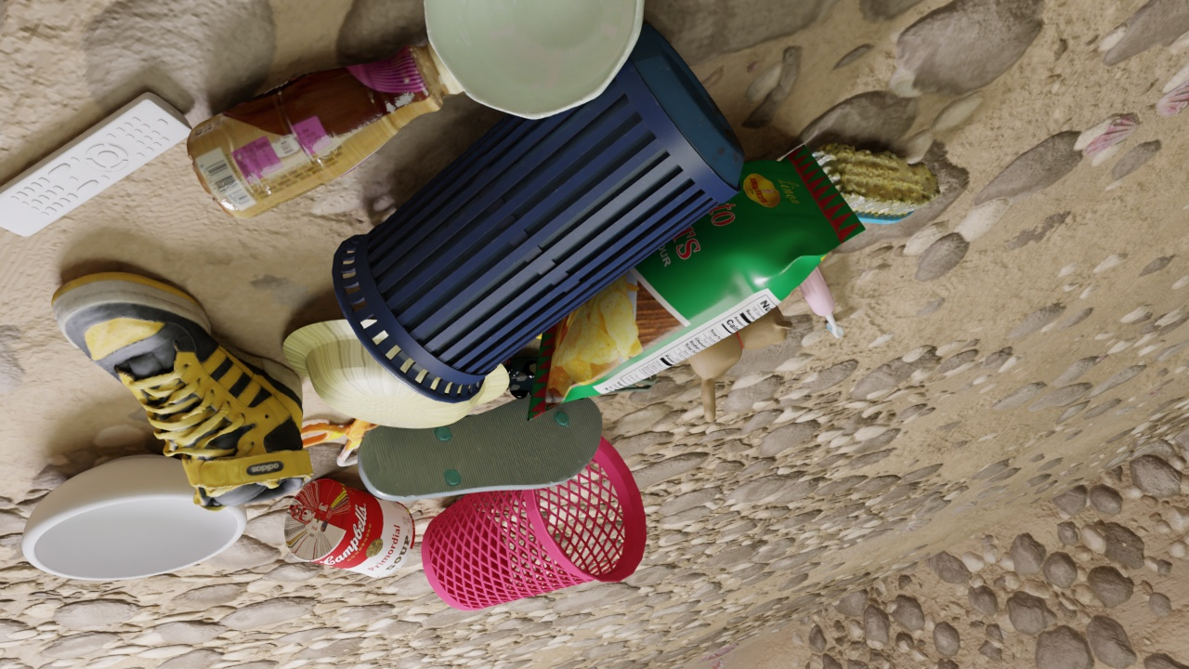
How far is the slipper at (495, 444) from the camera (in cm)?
84.2
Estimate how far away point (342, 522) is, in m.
0.886
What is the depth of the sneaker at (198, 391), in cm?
62.8
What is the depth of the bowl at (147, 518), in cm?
77.1
